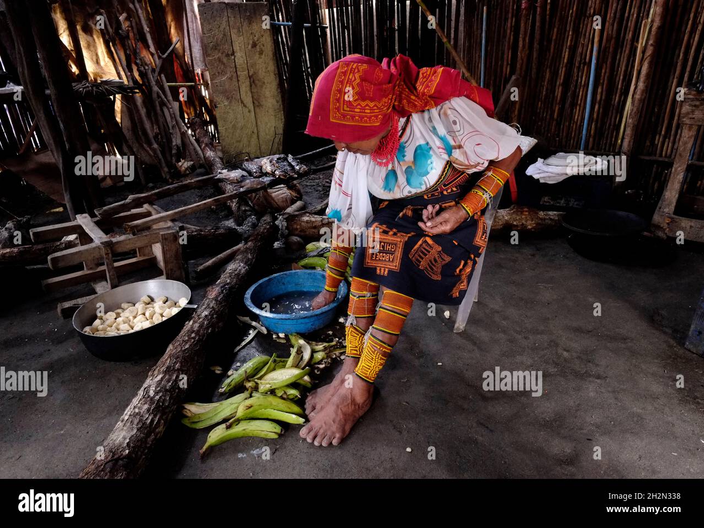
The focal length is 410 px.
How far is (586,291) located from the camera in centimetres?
328

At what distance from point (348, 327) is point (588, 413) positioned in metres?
1.34

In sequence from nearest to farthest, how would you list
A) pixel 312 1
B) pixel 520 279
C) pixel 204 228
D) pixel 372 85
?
pixel 372 85 → pixel 520 279 → pixel 204 228 → pixel 312 1

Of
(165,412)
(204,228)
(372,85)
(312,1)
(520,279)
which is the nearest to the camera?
(372,85)

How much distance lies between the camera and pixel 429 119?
192 cm

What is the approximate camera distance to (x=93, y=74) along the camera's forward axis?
702 cm

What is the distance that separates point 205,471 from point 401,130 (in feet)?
6.08

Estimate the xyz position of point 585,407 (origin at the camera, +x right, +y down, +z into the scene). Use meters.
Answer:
(1.25, 0.77, 2.21)

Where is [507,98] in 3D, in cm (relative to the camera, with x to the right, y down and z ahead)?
(175, -187, 465)

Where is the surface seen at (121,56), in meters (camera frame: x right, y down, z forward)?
(-3.85, -3.47, 6.86)

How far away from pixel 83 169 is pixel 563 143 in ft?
16.9

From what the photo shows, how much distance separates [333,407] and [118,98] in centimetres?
700

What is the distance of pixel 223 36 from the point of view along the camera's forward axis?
6.42 metres

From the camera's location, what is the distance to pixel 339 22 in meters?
7.17

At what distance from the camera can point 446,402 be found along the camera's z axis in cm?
230

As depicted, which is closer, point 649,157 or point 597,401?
point 597,401

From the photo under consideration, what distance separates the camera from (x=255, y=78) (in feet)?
22.7

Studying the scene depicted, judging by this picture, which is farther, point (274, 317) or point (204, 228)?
point (204, 228)

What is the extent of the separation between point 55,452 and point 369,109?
2273mm

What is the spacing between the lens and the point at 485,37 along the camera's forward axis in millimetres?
5061

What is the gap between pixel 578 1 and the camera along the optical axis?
4.26 m

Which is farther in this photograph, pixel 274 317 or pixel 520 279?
pixel 520 279

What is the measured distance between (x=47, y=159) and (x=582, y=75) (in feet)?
20.8
